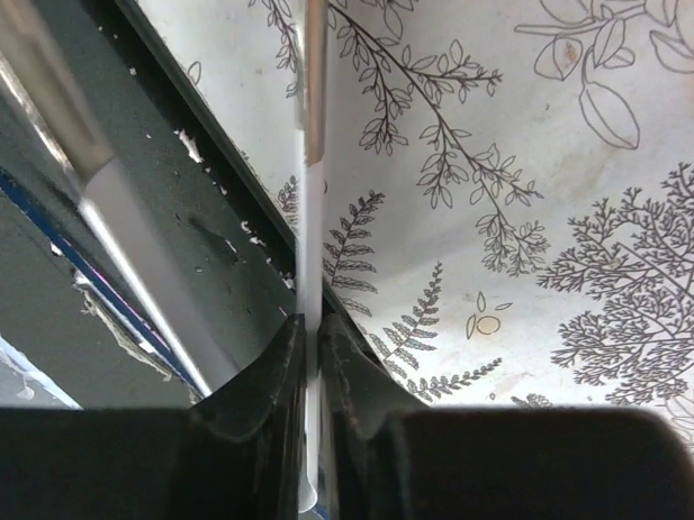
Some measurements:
depth order the point at (652, 327) vs the point at (436, 113) - farther:
The point at (652, 327)
the point at (305, 53) depth:
11.2cm
more distant: the point at (26, 80) or the point at (135, 325):
The point at (135, 325)
spatial distance the point at (305, 53) to the point at (458, 121):
4.0cm
viewer distance to the point at (372, 226):
13.8cm
the point at (458, 121) camera range:
11.9cm
